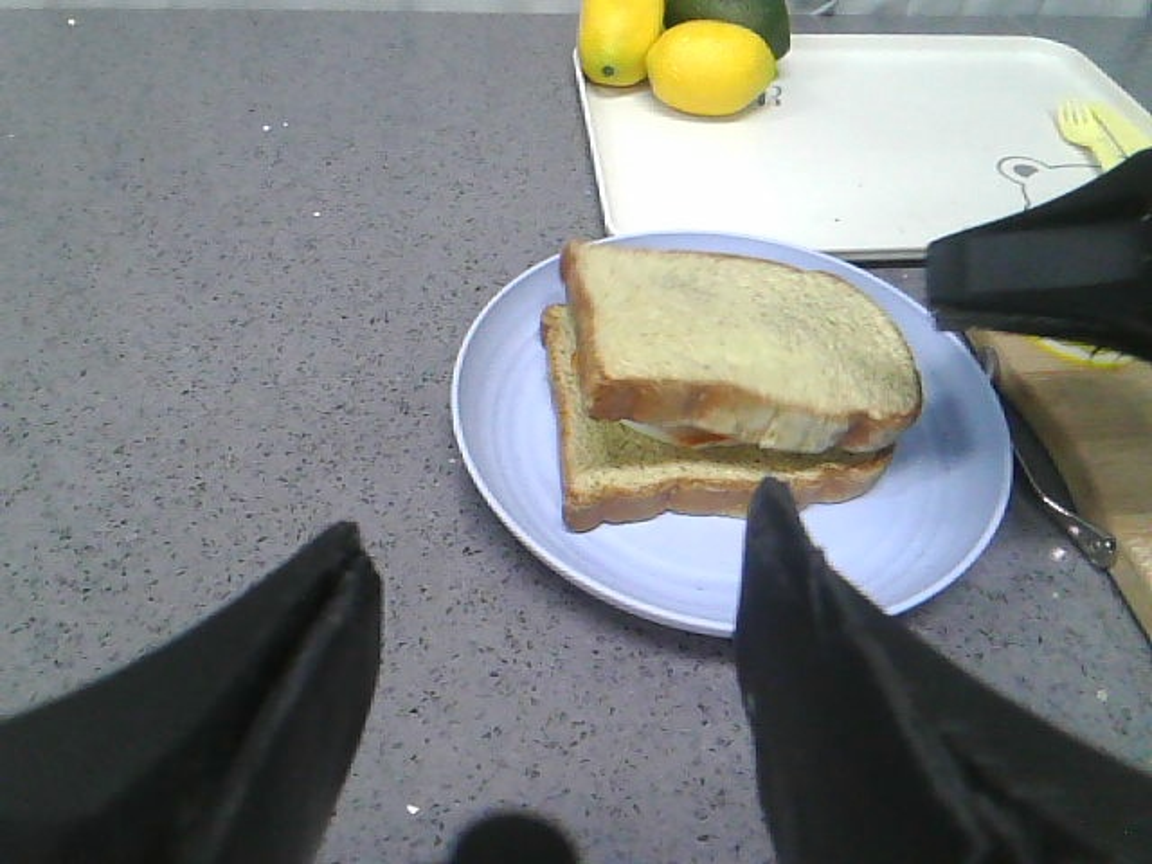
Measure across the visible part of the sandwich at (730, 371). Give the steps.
Actual size: about 14.8 cm
Edges: (550, 388), (911, 355)
Size in the image = sqrt((911 - 550)^2 + (388 - 355)^2) = 363 px
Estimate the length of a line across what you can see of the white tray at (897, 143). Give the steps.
Actual size: about 31.8 cm
Edges: (591, 147), (1079, 147)
Size in the image = 1079 - 591 = 488 px
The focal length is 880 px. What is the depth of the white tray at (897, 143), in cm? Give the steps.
Depth = focal length * actual size / size in the image = 880 * 31.8 / 488 = 57.3 cm
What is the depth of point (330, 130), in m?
0.562
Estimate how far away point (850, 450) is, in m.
0.341
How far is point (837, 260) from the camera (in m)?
0.432
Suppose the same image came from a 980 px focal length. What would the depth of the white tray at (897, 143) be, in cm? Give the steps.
Depth = focal length * actual size / size in the image = 980 * 31.8 / 488 = 63.9 cm
